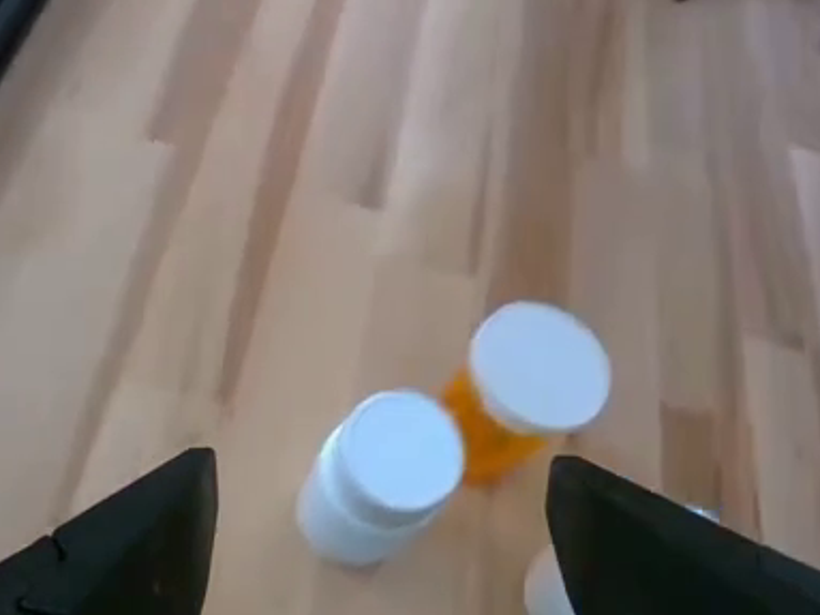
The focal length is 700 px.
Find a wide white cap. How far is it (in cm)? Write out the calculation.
Location: (399, 448)
Endpoints: (388, 393), (409, 522)
Apparent size = √((409 - 388)² + (522 - 393)²) = 131 px
Physical size ≈ 3.7 cm
Distance = focal length · physical size / apparent size = 700 · 3.7 / 131 = 19.8 cm
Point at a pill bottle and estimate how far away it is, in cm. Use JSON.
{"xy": [380, 485], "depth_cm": 18.8}
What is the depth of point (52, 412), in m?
0.252
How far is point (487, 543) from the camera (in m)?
0.260
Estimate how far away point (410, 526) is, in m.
0.201
